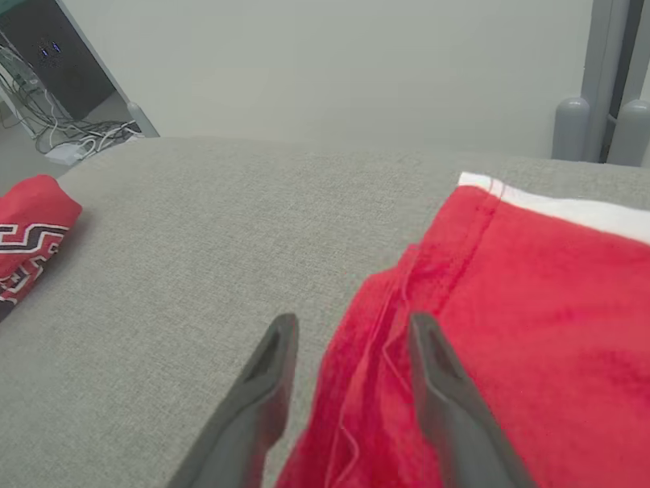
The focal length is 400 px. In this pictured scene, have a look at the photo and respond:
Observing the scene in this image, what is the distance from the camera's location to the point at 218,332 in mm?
209

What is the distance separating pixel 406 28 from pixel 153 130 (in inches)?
29.68

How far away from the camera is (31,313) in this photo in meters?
0.281

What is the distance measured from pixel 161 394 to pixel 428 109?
0.563m

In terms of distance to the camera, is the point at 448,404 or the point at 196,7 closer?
the point at 448,404

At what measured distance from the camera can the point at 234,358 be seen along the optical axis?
7.58 inches

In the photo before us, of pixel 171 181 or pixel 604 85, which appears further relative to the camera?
pixel 604 85

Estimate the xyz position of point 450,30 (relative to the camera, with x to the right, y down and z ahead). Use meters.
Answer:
(0.160, -0.270, 0.524)

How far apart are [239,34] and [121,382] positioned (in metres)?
0.665

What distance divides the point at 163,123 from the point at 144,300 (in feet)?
2.942

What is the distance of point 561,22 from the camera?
0.453 m

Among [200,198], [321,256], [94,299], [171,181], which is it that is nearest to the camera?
[321,256]

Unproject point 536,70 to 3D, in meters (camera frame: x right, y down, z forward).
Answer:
(0.263, -0.215, 0.500)

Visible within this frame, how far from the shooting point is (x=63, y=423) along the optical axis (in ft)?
0.654

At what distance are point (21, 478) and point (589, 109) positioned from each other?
633 mm

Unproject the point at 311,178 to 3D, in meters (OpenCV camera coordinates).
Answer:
(-0.010, -0.048, 0.306)

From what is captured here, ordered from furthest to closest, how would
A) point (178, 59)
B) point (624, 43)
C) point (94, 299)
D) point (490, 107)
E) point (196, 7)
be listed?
point (178, 59), point (196, 7), point (490, 107), point (624, 43), point (94, 299)

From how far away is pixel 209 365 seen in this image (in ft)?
0.639

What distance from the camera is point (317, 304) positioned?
0.663ft

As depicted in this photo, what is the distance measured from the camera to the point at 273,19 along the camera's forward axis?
65.8cm

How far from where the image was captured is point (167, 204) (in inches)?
13.34

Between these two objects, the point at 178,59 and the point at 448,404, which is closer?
the point at 448,404

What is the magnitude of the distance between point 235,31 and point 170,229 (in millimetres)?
539
